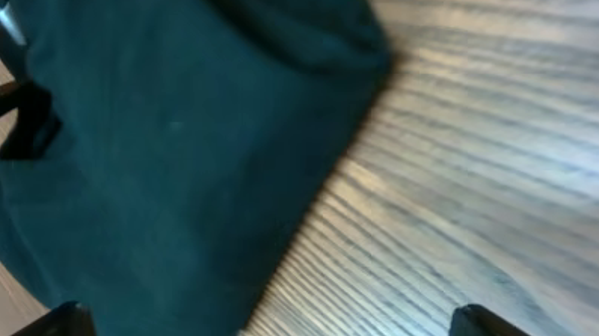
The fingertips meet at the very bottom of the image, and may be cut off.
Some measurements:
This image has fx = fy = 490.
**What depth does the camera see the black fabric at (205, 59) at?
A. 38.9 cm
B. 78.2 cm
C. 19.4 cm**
C

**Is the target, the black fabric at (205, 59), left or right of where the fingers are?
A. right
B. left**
B

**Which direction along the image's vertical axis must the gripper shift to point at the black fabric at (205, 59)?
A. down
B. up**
B

